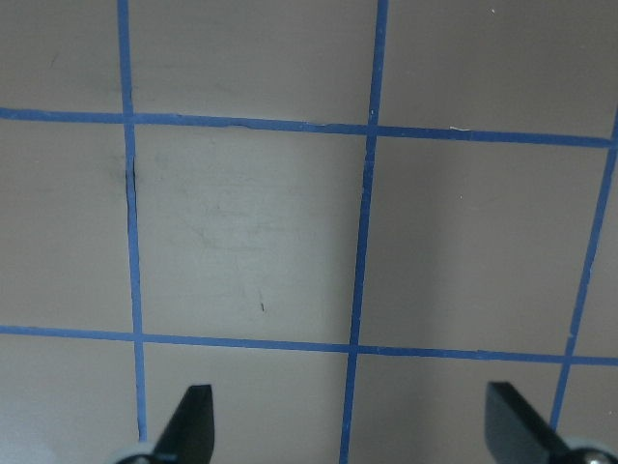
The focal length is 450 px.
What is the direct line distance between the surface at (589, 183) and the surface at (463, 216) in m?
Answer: ~0.128 m
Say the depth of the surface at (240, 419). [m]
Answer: ~0.522 m
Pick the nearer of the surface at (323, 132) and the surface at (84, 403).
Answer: the surface at (323, 132)
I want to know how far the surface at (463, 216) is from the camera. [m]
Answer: ~0.459 m
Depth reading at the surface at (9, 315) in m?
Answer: ~0.492 m
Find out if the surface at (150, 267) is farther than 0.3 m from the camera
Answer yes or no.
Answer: yes
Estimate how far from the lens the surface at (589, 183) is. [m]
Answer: ~0.449 m
